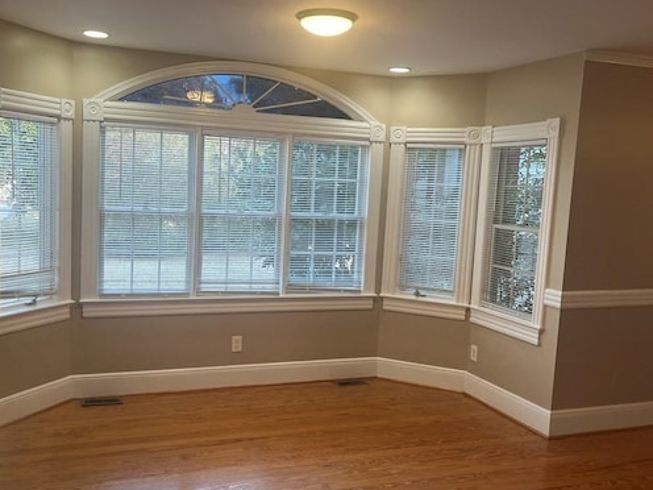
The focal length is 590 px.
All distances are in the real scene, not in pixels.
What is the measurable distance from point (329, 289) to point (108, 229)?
5.64ft

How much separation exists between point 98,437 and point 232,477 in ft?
3.04

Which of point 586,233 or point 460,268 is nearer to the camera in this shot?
point 586,233

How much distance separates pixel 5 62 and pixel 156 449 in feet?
7.81

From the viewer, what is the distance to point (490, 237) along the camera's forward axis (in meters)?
4.38

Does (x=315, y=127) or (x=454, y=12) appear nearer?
(x=454, y=12)

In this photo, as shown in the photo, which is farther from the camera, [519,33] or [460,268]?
[460,268]

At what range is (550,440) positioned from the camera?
3.81 meters

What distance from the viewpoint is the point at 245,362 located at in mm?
4432

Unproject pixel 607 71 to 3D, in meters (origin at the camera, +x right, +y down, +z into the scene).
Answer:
(1.69, -1.04, 3.65)

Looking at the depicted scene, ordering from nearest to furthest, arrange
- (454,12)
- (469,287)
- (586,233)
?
(454,12), (586,233), (469,287)

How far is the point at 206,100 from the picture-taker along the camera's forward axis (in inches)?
162

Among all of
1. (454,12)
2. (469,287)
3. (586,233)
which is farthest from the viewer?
(469,287)

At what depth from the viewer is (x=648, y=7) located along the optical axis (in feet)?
9.01

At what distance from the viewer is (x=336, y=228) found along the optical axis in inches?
181

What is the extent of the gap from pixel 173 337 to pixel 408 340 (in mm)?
1843

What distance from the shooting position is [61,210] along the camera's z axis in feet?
12.2

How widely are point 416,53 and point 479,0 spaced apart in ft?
3.56

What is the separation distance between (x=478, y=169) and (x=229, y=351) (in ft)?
7.50

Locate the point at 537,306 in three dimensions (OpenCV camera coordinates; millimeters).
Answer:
(1367, 397, 3901)

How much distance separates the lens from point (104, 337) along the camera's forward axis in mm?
3999

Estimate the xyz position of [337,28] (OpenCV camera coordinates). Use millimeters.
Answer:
(54, -1077, 2939)

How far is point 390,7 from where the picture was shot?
2.82 m
